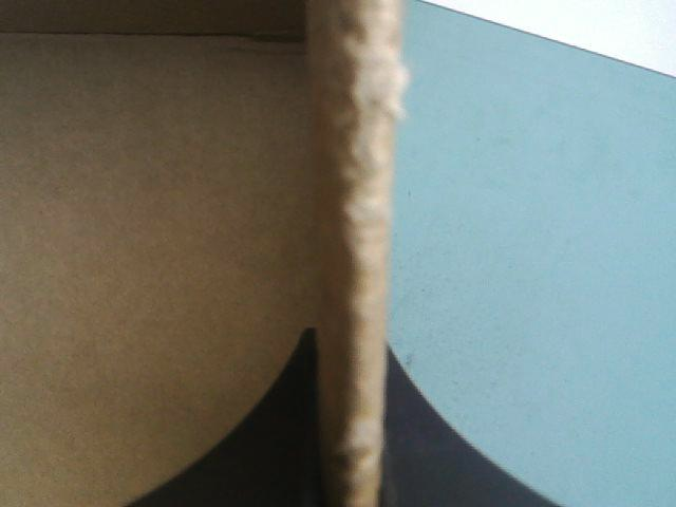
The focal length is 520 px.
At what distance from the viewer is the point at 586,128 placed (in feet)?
1.64

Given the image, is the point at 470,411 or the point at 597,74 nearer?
the point at 470,411

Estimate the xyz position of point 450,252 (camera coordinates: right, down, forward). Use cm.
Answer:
(9.8, 2.1, 44.9)

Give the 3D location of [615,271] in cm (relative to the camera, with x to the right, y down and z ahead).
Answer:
(23.8, 3.7, 45.0)

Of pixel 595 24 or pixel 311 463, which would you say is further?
pixel 595 24

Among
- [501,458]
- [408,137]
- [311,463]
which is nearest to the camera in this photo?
[311,463]

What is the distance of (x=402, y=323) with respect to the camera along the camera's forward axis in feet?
1.40

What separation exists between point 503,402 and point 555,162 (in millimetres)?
223

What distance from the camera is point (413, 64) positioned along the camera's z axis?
516 mm

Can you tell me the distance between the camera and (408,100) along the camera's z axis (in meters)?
0.50

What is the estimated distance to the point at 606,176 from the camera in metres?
0.48

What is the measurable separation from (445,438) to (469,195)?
0.41 metres

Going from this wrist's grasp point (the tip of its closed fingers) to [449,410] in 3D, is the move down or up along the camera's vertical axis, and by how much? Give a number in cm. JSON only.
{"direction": "down", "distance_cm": 10.8}

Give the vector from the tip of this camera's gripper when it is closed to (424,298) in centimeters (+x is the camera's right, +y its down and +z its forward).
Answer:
(7.1, 2.6, 31.1)

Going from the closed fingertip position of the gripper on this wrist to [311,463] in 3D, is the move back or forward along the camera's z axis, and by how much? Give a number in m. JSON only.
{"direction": "back", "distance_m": 0.053}

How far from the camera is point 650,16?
1.796 ft

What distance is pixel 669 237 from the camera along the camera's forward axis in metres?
0.46

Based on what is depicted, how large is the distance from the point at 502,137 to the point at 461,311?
173mm

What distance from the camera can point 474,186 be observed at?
18.59 inches

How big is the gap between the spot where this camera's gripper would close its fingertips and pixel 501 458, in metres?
0.33

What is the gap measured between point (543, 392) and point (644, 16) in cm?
40.7

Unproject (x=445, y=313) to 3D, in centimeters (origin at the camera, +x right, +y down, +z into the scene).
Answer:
(8.9, 6.9, 43.0)

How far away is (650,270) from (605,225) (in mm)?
52

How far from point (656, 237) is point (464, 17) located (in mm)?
280

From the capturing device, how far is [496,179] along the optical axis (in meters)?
0.48

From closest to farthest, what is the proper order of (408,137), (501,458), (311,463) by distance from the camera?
(311,463) → (501,458) → (408,137)
